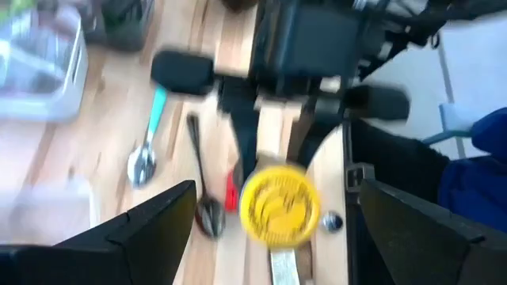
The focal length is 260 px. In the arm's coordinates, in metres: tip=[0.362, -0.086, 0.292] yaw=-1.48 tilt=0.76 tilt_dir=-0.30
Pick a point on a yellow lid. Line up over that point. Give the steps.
Yellow lid: pixel (280, 199)
Spot straight below the gripper: (250, 201)
Gap right in the image ≈ 0.017 m
Gap up in the image ≈ 0.001 m
Image right, in the arm's axes = (cos(yaw), sin(yaw)) = (cos(-1.48), sin(-1.48)) = (0.091, -0.996)
Image up, in the arm's axes = (-sin(yaw), cos(yaw)) = (0.996, 0.091)
Move = gap right × image right + gap up × image up = 0.017 × (0.091, -0.996) + 0.001 × (0.996, 0.091) = (0.003, -0.017) m
Goal = tip + move = (0.362, -0.086) + (0.003, -0.017) = (0.365, -0.103) m
Distance to move = √(0.003² + (-0.017)²) = 0.017 m
Lined up already (within 0.02 m)? 0.017 < 0.02, so yes
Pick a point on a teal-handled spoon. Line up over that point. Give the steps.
Teal-handled spoon: pixel (141, 165)
Spot straight below the gripper: (250, 201)
Gap right in the image ≈ -0.085 m
Gap up in the image ≈ 0.080 m
Image right, in the arm's axes = (cos(yaw), sin(yaw)) = (cos(-1.48), sin(-1.48)) = (0.091, -0.996)
Image up, in the arm's axes = (-sin(yaw), cos(yaw)) = (0.996, 0.091)
Move = gap right × image right + gap up × image up = -0.085 × (0.091, -0.996) + 0.080 × (0.996, 0.091) = (0.072, 0.092) m
Goal = tip + move = (0.362, -0.086) + (0.072, 0.092) = (0.434, 0.006) m
Distance to move = √(0.072² + 0.092²) = 0.117 m
Lined up already (within 0.02 m)? 0.117 ≥ 0.02, so no
